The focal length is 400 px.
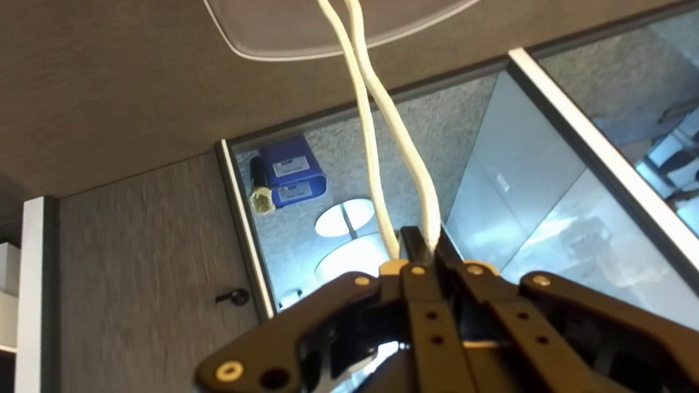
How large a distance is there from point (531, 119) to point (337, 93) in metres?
1.209

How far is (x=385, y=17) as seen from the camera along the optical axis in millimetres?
636

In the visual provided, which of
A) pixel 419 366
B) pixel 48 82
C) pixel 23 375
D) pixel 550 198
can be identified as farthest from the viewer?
pixel 550 198

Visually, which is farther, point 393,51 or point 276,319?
point 393,51

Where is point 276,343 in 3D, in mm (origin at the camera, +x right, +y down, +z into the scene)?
(-17, 34, 94)

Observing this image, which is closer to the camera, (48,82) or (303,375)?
(303,375)

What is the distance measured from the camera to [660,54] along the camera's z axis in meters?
2.812

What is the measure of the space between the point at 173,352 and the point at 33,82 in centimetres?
137.7

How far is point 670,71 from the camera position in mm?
3080

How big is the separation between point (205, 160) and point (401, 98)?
1.256 metres

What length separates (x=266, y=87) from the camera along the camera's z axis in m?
2.247

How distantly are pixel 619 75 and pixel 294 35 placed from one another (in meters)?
3.072

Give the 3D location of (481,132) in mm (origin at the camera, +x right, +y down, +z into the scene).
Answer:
(1029, -526, 3167)

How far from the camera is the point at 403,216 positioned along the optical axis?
4221 mm

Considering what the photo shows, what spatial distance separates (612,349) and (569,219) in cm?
269.5

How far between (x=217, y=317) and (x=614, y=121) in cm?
353.4

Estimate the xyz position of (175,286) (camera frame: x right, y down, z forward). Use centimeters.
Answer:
(-91.9, 46.2, 209.9)

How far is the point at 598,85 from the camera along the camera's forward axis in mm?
2878

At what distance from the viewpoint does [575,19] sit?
2.312m

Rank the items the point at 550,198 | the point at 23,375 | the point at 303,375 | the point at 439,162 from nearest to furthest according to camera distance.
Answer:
the point at 303,375
the point at 23,375
the point at 550,198
the point at 439,162

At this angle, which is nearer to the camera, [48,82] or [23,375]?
[48,82]

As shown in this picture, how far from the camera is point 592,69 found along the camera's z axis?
2680 mm

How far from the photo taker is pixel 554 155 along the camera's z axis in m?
2.383
